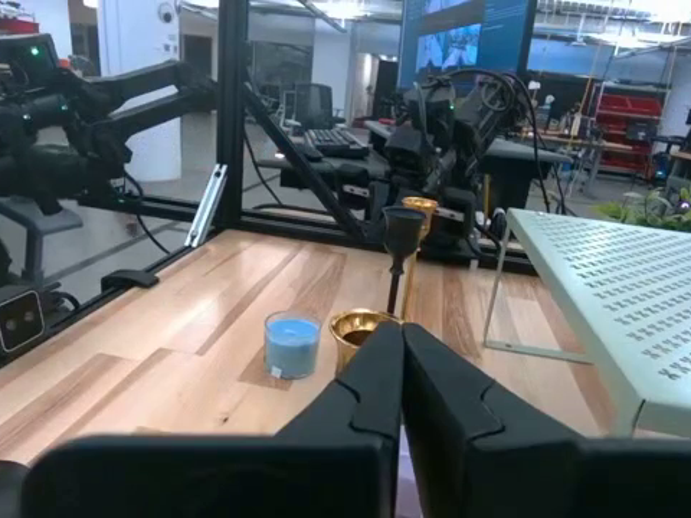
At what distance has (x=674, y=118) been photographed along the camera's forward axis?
371.8 cm

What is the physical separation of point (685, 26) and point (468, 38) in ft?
12.04

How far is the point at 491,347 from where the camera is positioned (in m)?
0.49

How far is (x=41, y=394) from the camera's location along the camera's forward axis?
35.7 cm

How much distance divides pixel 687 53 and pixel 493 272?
416.9 cm

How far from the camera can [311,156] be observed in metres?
1.12

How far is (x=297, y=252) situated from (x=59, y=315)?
335mm

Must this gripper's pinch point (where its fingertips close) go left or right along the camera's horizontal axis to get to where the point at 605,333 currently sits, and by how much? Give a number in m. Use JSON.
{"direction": "right", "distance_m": 0.103}

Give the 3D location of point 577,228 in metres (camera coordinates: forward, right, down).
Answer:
(0.402, 0.204, -0.027)

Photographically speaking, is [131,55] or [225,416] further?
[131,55]

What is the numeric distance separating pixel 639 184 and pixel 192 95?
13.404 ft

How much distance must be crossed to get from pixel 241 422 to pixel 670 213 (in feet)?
2.00

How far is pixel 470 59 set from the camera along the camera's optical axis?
109.6 cm

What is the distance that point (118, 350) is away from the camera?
423 millimetres

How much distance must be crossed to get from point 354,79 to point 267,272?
3453 millimetres

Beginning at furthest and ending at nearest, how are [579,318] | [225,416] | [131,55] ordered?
1. [131,55]
2. [225,416]
3. [579,318]

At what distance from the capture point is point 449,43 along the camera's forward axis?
46.84 inches

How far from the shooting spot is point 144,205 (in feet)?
2.69

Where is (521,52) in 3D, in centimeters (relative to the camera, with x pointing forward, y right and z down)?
(91.9, 35.2, -41.2)

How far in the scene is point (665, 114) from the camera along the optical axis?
12.239 ft

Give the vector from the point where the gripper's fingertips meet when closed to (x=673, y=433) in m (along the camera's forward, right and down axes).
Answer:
(0.050, 0.101, 0.042)

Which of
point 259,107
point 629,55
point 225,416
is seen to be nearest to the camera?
point 225,416

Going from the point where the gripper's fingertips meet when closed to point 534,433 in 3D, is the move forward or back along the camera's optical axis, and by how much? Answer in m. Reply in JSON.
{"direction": "back", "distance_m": 0.052}

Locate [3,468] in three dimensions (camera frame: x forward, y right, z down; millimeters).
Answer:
(286, -208, 128)

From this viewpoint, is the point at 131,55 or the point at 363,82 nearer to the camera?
the point at 131,55

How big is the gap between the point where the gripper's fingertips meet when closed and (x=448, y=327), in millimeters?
438

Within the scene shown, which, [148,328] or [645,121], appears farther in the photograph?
[645,121]
